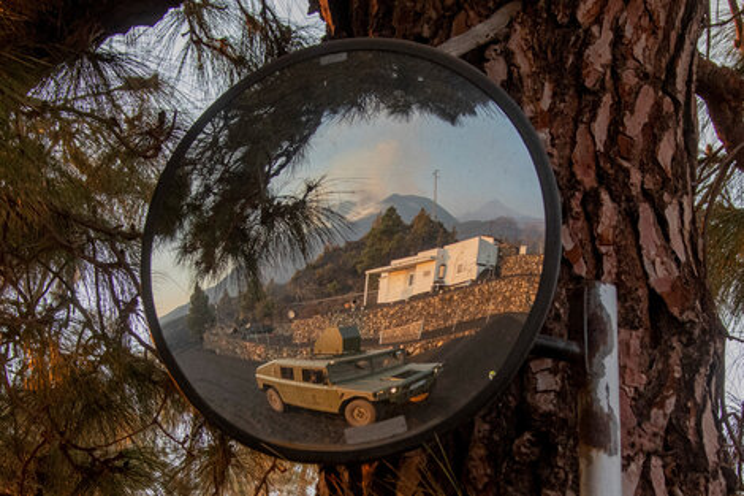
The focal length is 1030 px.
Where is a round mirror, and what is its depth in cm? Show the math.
Location: (352, 249)
Edge pixels: (203, 411), (501, 91)
Span in pixels = sqrt((501 - 203)^2 + (411 - 91)^2) = 437 px
True span ≈ 61.0 cm
Depth = focal length * true span / span in pixels = 1030 * 61.0 / 437 = 143.8 cm
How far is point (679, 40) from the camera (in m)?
1.668
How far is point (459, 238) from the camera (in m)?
1.400
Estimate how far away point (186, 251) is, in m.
1.561
